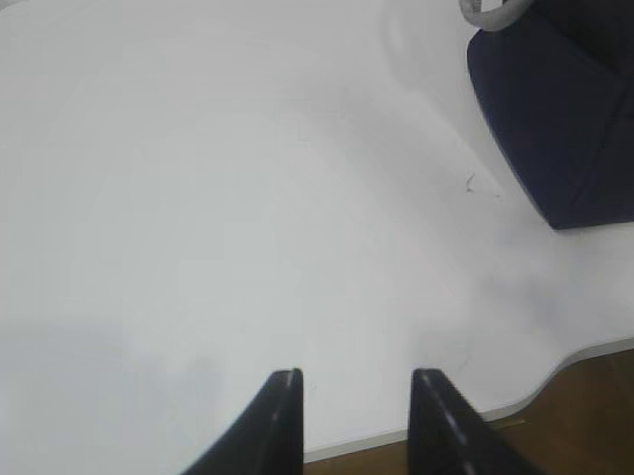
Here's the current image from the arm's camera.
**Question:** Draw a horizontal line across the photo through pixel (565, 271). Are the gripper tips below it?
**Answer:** Yes.

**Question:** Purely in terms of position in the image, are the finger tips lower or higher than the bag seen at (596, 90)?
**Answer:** The finger tips are lower in the image.

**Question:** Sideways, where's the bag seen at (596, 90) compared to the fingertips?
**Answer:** Close to 13.9 centimeters to the right.

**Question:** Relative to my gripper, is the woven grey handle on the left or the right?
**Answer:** Looks like right.

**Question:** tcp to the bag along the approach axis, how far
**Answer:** About 24.1 centimeters along the axis.

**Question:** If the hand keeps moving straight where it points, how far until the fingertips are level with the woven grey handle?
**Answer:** Estimated 30.8 centimeters.

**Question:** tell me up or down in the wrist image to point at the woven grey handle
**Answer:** Looks like up.

